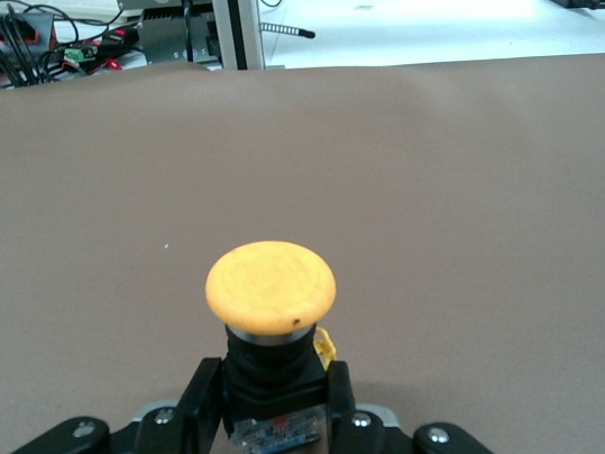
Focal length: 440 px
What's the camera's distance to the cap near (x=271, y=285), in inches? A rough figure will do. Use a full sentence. The camera sees the cap near (x=271, y=285) at a depth of 5 inches.
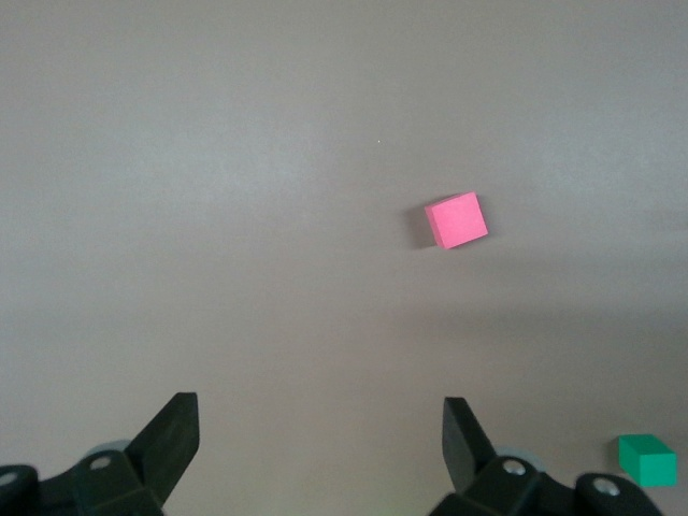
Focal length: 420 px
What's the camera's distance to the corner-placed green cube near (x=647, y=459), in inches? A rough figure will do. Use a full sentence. The camera sees the corner-placed green cube near (x=647, y=459) at a depth of 23 inches.
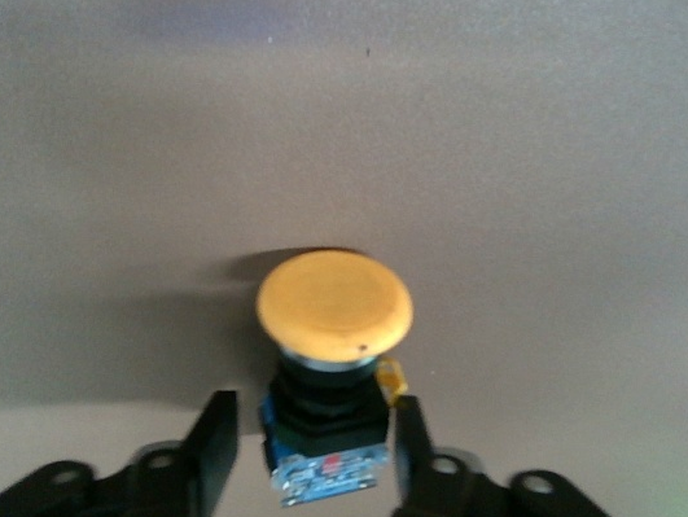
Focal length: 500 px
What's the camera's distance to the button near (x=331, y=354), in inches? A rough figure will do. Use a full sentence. The camera sees the button near (x=331, y=354) at a depth of 5 inches.
